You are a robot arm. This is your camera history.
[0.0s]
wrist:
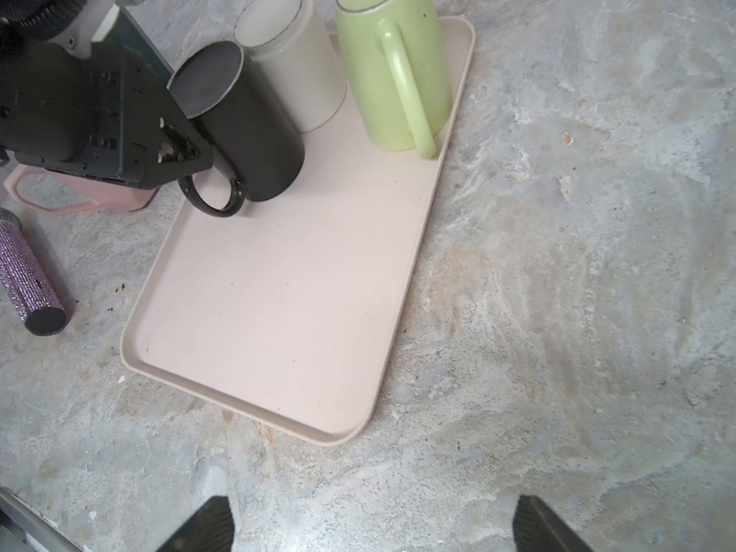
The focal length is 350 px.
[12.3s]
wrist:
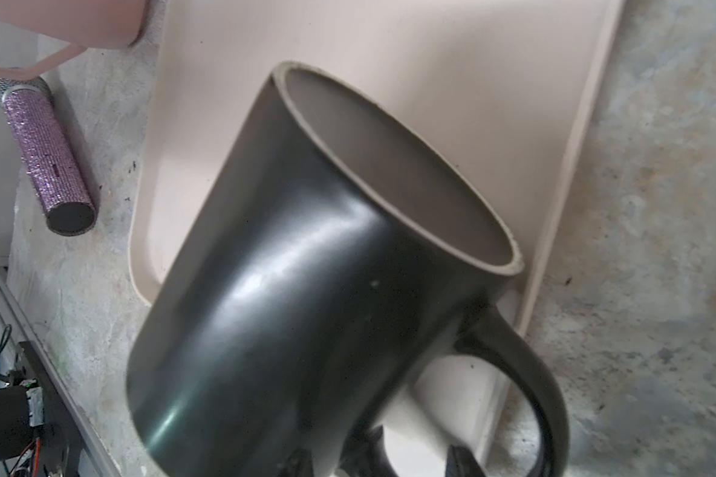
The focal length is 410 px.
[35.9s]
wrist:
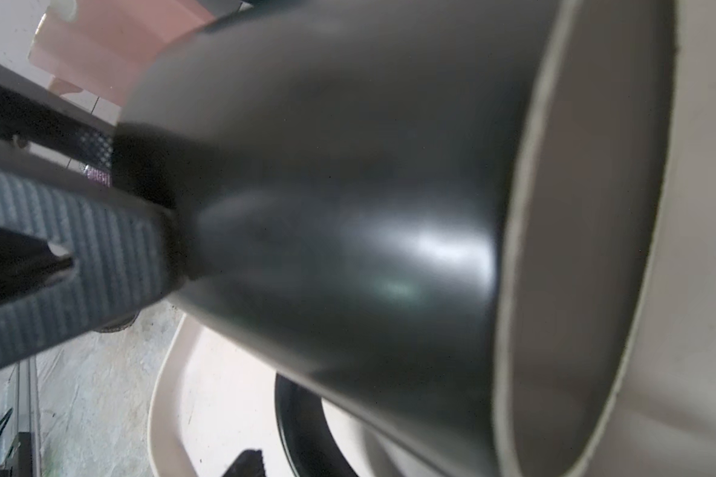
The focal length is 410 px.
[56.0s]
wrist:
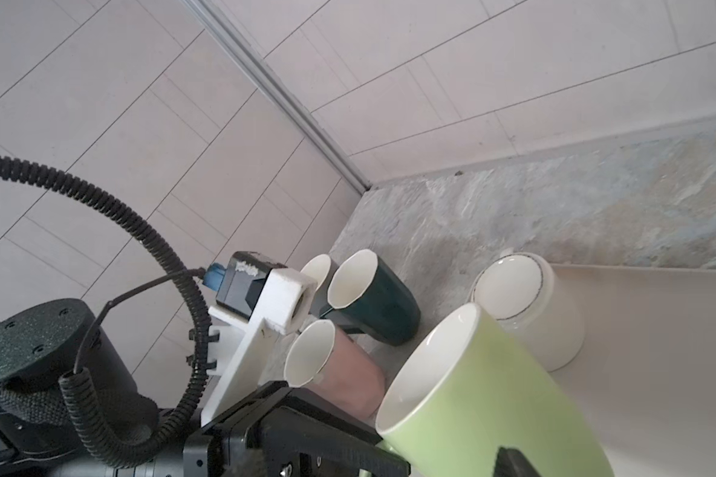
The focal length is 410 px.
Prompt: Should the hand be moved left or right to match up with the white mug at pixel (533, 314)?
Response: Right.

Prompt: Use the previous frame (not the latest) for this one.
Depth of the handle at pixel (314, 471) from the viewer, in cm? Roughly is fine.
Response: About 11 cm.

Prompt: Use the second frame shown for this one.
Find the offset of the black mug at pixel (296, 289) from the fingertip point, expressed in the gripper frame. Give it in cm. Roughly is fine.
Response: Left by 2 cm; up by 4 cm; forward by 1 cm.

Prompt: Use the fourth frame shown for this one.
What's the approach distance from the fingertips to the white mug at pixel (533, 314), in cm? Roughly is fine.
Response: About 22 cm.

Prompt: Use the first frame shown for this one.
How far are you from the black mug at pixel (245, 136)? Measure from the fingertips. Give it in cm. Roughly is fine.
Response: About 29 cm.

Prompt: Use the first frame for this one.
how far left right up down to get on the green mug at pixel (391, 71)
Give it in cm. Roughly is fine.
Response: Right by 2 cm; up by 12 cm.

